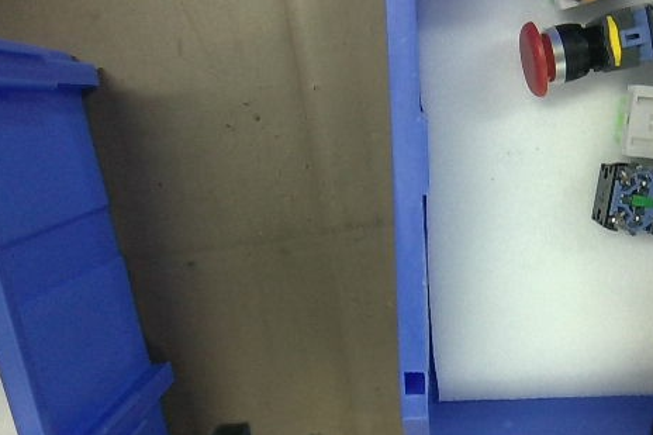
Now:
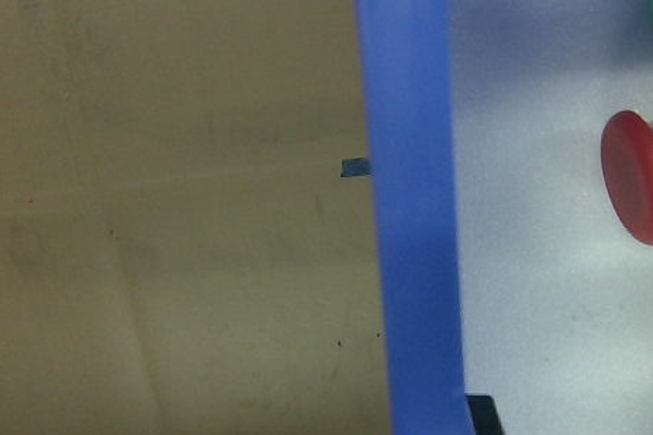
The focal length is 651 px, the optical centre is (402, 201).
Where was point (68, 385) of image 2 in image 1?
out of view
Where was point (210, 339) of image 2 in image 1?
out of view
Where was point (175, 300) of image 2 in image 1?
out of view
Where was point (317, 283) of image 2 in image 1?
out of view
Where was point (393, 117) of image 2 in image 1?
moved
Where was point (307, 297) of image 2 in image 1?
out of view
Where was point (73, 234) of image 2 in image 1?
out of view
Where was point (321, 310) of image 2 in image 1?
out of view
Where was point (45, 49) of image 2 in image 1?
out of view
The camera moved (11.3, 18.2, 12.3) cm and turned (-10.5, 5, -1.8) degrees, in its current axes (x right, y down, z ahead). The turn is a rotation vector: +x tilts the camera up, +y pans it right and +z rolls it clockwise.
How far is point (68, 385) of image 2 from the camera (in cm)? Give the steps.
In image 1: out of view, so can't triangulate
Estimated depth ≈ 39.0 cm
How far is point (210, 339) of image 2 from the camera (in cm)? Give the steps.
In image 1: out of view, so can't triangulate
Estimated depth ≈ 38.4 cm
